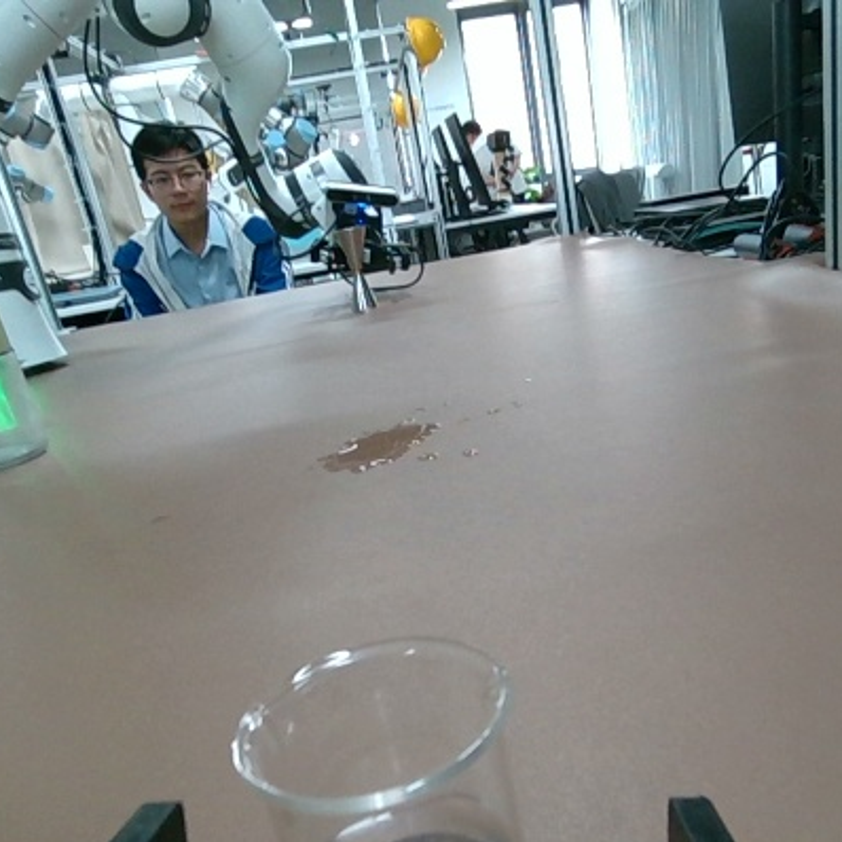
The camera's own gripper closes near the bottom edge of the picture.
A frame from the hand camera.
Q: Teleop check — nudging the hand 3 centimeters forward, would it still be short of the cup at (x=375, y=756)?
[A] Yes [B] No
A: B
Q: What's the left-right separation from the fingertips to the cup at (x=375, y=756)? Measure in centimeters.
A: left: 1.3 centimeters
